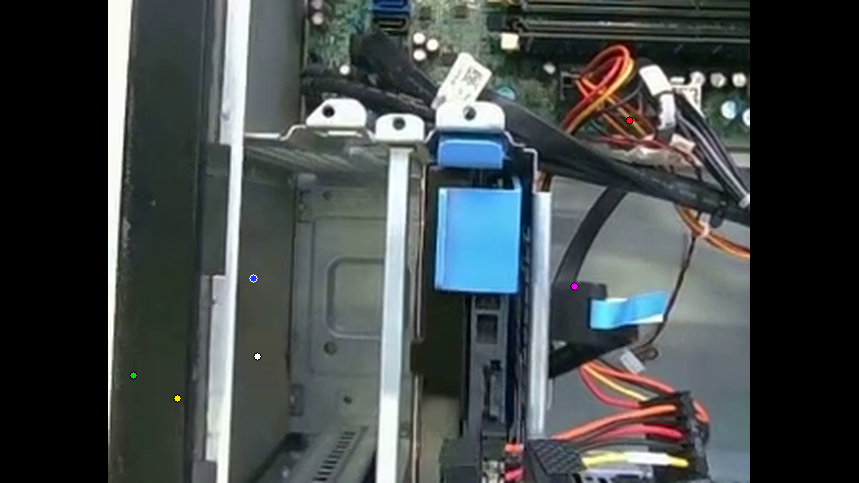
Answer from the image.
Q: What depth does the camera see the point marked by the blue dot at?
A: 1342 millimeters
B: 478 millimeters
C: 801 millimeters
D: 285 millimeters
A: D
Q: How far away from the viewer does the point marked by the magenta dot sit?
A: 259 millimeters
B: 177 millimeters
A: B
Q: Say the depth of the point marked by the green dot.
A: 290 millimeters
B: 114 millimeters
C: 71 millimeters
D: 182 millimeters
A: D
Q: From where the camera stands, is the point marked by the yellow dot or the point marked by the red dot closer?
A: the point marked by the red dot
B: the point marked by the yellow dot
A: B
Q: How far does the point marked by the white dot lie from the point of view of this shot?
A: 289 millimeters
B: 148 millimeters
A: A
